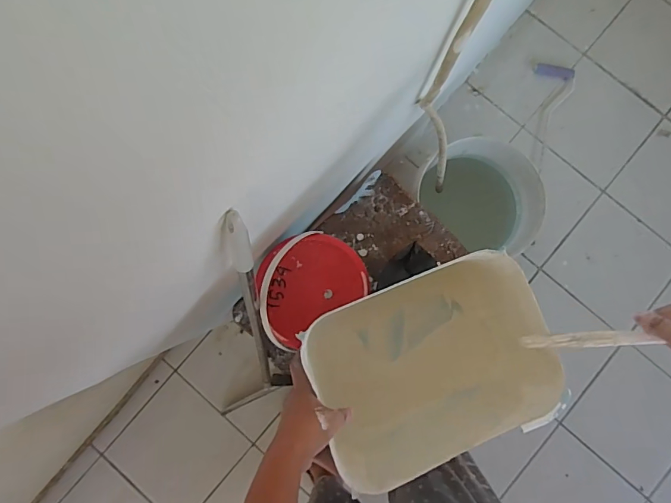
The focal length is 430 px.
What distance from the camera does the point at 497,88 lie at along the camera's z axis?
1.340 meters

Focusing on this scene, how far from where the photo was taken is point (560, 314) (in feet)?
4.287

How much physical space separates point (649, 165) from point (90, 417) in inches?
68.45

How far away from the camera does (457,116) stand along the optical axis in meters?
1.327

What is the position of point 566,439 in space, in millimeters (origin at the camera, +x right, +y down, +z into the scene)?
(662, 531, 1272)

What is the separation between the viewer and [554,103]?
1.332m

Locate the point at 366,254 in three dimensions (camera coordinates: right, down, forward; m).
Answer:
(0.066, 0.002, 0.912)

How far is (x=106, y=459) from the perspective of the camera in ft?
4.243

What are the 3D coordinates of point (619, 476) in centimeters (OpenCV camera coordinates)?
(80.8, 63.4, 127.1)

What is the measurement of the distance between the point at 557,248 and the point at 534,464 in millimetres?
625

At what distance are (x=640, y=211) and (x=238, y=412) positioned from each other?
1342mm

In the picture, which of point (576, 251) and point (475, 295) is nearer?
point (475, 295)

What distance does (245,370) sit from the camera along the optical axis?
1.278 m

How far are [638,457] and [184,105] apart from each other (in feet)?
4.997

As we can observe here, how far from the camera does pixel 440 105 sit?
1318 mm

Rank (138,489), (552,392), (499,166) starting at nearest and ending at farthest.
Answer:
(552,392) < (499,166) < (138,489)

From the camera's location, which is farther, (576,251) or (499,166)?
(576,251)

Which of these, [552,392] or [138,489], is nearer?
[552,392]

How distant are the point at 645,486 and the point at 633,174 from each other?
2.971 ft

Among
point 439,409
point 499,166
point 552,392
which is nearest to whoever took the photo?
point 552,392

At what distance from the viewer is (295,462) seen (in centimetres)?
44.3

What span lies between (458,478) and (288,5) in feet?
2.824

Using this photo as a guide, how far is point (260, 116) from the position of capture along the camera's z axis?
0.663 meters
